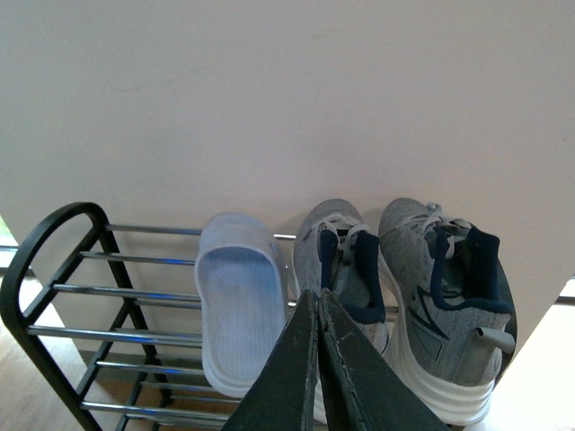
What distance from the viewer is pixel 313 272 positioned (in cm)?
33.0

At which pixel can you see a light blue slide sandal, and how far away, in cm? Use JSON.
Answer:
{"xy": [234, 305], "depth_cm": 38.9}

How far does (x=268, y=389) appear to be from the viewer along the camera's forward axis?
0.06 m

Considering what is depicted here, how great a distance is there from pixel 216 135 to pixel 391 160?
229 millimetres

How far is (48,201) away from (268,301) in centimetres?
39.0

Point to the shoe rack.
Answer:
[82,296]

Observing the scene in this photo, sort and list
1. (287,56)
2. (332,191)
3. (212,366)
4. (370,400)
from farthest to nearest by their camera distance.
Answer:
(332,191)
(287,56)
(212,366)
(370,400)

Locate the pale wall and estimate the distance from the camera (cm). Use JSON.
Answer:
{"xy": [287, 100], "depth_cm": 43.1}

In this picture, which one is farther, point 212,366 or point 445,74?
point 445,74

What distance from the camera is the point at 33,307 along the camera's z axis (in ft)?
1.31

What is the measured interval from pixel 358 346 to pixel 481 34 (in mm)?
423

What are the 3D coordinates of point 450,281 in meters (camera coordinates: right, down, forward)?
(0.152, 0.058, 0.333)

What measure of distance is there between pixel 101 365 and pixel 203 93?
1.415ft

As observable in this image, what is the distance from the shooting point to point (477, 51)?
38.7 centimetres

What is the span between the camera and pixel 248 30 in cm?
38.9

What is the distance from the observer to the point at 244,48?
40.0cm

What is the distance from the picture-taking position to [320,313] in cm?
8.6

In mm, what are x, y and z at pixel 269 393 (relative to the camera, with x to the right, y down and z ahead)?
(-3, 30, 62)

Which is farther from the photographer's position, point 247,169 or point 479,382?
point 247,169

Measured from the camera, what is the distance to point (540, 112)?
42.2 centimetres
